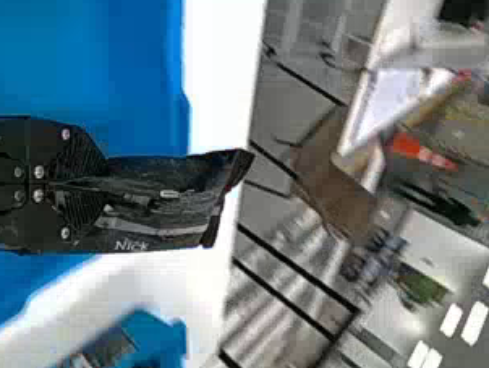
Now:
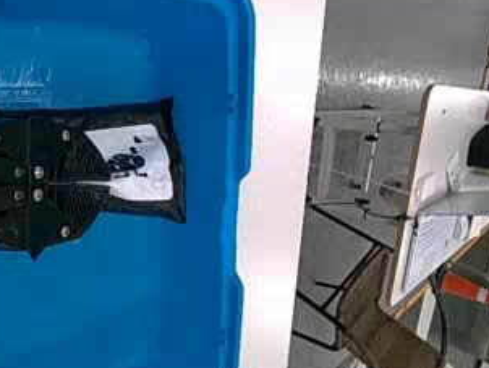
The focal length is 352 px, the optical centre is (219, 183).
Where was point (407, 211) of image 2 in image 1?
[366, 63]
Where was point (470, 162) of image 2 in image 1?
[441, 14]
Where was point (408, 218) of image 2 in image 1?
[367, 70]
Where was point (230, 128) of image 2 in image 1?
out of view
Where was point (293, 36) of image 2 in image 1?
out of view
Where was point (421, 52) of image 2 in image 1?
out of view
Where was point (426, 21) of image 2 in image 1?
out of view
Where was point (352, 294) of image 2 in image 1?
[307, 151]
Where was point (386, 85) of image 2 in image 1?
out of view
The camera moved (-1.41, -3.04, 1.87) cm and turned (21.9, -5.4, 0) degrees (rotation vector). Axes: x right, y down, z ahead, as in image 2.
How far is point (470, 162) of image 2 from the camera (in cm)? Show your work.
Same point in image 1: (441, 14)
Lens distortion: small
Corrected for the turn = (441, 14) rotated by (-21.9, 5.4, 0) degrees = (464, 155)
Disparity in y = 155 - 162 = -7 px, too small to triangulate
Depth ~ 115.4 cm
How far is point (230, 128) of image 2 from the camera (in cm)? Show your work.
Same point in image 1: out of view, so can't triangulate
Depth ~ 22.7 cm
